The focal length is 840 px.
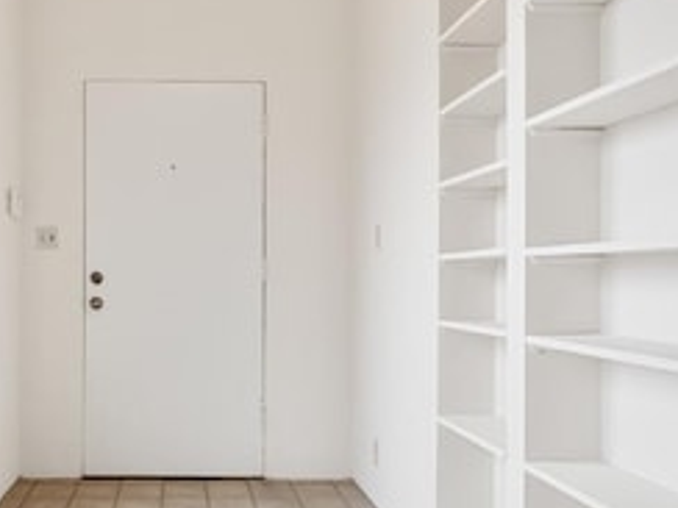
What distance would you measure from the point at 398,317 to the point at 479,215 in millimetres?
647

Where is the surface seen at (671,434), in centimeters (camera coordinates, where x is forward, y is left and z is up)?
(200, -71, -40)

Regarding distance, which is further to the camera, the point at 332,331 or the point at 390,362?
the point at 332,331

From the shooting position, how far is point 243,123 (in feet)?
13.9

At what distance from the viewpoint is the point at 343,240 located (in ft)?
14.3

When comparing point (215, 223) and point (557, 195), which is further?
point (215, 223)

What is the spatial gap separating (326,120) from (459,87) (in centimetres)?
145

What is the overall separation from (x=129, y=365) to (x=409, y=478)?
1.59 metres

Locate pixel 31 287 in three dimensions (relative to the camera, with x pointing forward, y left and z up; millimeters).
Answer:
(4027, 1549, -167)

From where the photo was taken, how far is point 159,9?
165 inches

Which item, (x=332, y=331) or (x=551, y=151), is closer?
(x=551, y=151)

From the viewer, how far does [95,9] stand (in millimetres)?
4135

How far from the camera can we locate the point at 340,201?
171 inches

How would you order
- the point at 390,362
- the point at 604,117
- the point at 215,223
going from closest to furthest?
the point at 604,117 → the point at 390,362 → the point at 215,223

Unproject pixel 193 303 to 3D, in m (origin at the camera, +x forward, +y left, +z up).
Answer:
(4.18, 0.75, -0.25)

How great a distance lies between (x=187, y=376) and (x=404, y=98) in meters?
1.76

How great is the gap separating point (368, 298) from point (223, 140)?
1092 mm

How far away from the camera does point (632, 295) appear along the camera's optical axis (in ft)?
6.99

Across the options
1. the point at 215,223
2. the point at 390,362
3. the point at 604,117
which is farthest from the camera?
the point at 215,223

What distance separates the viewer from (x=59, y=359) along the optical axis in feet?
13.3

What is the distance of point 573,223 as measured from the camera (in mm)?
2239

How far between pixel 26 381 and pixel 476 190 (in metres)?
2.42

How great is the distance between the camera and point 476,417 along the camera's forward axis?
9.53 ft
